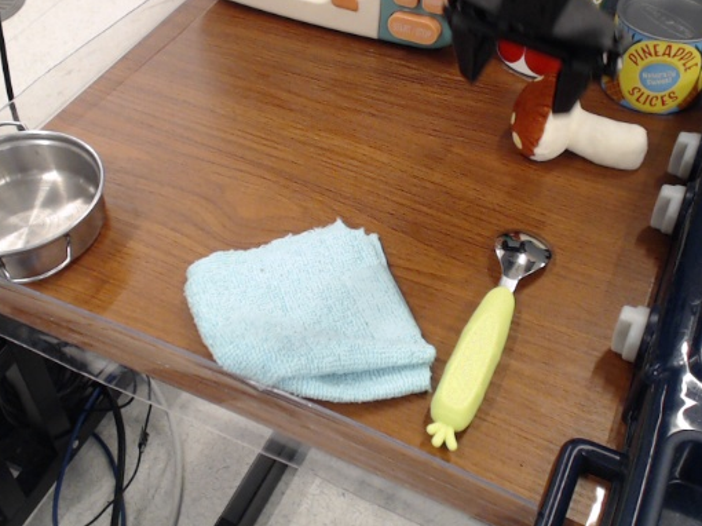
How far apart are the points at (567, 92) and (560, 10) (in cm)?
5.1
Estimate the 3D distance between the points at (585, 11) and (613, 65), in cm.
3.1
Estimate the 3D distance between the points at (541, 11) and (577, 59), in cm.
3.8
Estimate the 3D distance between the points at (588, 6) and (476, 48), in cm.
6.5
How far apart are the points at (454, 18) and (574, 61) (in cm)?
6.8
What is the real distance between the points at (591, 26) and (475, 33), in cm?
6.1
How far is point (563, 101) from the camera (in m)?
0.46
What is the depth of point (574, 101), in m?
0.46
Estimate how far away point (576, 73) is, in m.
0.43
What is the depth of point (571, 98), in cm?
45.5
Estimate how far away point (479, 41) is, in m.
0.47
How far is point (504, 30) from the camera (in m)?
0.45
